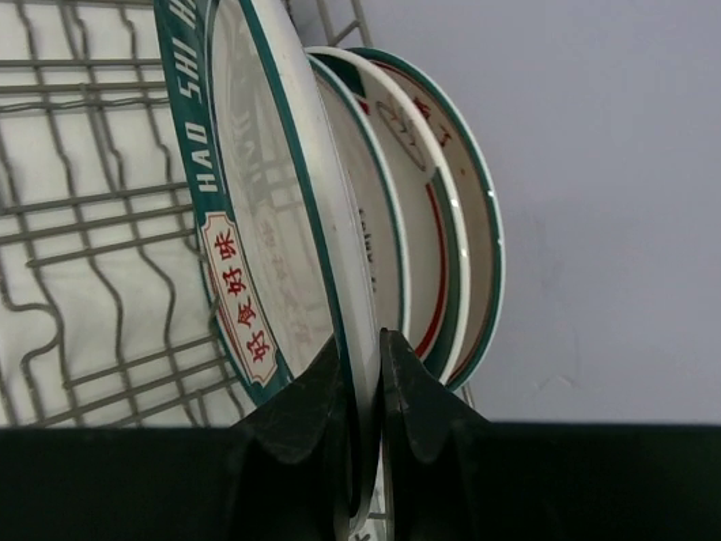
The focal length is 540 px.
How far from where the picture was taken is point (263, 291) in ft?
0.779

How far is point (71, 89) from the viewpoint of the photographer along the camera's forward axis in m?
0.319

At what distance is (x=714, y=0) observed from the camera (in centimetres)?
22.7

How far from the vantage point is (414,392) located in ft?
0.312

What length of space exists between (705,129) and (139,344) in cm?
32.1

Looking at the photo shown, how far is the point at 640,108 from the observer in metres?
0.260

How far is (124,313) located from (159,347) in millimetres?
29

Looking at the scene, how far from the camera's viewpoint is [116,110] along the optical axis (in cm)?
33.5

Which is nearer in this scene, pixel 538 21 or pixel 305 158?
pixel 305 158

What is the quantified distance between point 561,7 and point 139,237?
27.6 centimetres

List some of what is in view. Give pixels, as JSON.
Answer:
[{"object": "grey wire dish rack", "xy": [59, 199]}]

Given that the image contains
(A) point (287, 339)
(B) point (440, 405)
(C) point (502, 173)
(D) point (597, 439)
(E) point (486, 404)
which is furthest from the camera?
(E) point (486, 404)

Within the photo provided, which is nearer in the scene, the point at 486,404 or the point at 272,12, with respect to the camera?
the point at 272,12

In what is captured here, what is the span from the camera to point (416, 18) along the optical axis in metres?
0.357

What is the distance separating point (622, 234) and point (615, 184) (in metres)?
0.027

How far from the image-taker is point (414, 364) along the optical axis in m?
0.110

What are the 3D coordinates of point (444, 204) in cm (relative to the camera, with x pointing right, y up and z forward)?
(3.4, 2.7, 21.5)

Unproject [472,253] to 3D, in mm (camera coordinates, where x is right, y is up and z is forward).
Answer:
(49, 7, 233)
